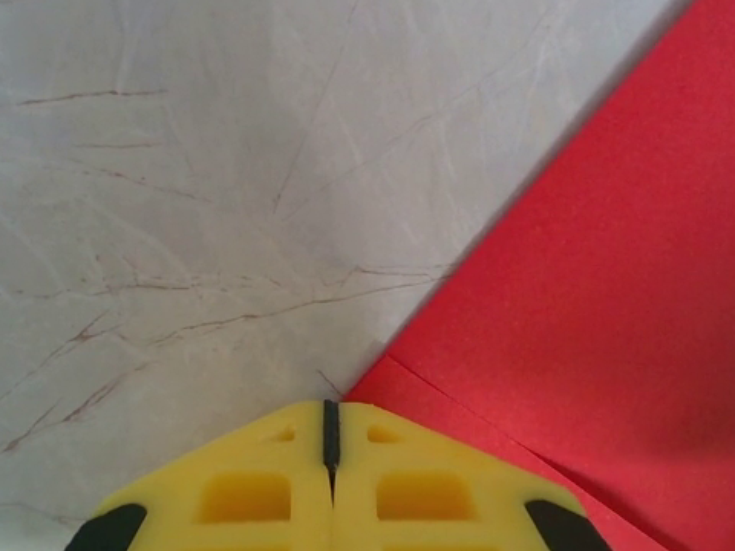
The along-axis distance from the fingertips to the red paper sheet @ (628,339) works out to 1.6 cm.
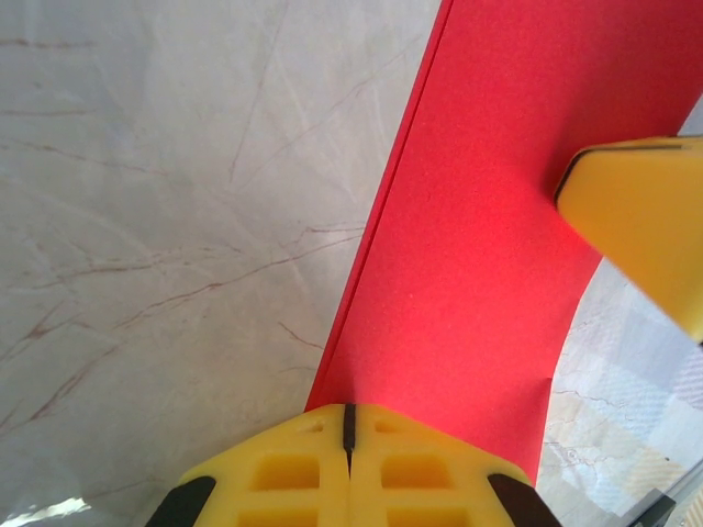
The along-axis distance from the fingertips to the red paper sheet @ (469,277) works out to 2.0 cm.
